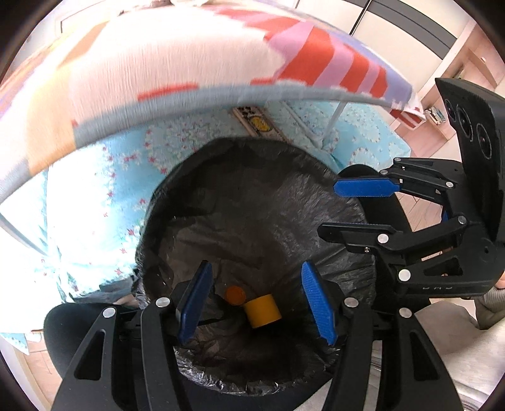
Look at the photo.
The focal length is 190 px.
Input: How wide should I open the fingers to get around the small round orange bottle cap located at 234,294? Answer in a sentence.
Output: For the small round orange bottle cap located at 234,294, the width is 3.2 cm.
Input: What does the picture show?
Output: A black gripper with blue-tipped jaws is over a bin lined with a black plastic bag holding two small orange objects, next to flowered and striped fabric.
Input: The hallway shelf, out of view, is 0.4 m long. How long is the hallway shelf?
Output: The hallway shelf is 0.4 m long.
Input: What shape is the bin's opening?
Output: The bin's opening is roughly round.
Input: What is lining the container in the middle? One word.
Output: Bag
